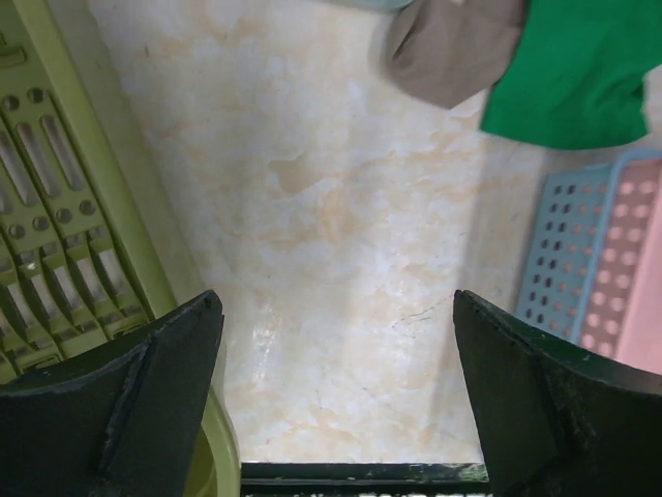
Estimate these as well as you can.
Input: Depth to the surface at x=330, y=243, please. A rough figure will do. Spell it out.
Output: thirty-two centimetres
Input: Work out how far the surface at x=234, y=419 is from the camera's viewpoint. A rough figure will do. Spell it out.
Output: thirty-three centimetres
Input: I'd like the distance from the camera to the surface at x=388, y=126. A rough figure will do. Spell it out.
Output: thirty-two centimetres
